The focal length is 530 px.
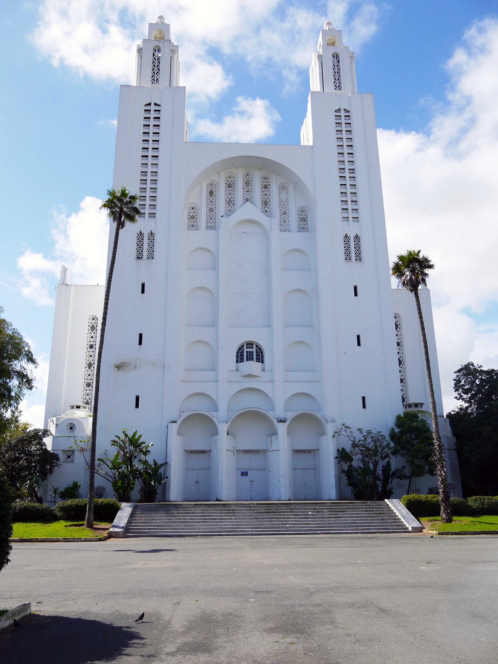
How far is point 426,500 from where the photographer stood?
2239 cm

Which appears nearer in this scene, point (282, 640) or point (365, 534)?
point (282, 640)

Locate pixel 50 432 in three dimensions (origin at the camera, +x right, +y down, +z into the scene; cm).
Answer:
(-1053, 534, 2797)

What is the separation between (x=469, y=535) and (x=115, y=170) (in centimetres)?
2629

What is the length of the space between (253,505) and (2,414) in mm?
11369

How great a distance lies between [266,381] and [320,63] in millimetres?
21907

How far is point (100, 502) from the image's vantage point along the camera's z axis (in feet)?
70.2

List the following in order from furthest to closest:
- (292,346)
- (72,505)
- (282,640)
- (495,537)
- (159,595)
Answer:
(292,346), (72,505), (495,537), (159,595), (282,640)

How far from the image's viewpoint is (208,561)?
12133mm

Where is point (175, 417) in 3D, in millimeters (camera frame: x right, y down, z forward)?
(-3840, 4465, 27438)

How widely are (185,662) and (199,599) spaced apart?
265cm

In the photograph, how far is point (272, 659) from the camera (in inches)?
204

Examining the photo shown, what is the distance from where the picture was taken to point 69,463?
27.2 metres

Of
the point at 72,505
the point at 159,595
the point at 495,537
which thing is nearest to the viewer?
the point at 159,595

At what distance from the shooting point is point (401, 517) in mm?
21203

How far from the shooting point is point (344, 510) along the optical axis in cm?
2231

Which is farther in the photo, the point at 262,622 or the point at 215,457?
the point at 215,457

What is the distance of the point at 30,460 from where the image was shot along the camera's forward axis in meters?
25.2

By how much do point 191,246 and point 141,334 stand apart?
20.5ft

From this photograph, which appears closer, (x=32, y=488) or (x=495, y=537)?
(x=495, y=537)

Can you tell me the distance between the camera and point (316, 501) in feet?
78.0

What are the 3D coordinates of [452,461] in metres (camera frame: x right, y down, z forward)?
(11.15, 7.11, 28.91)

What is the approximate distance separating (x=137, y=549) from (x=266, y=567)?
540cm
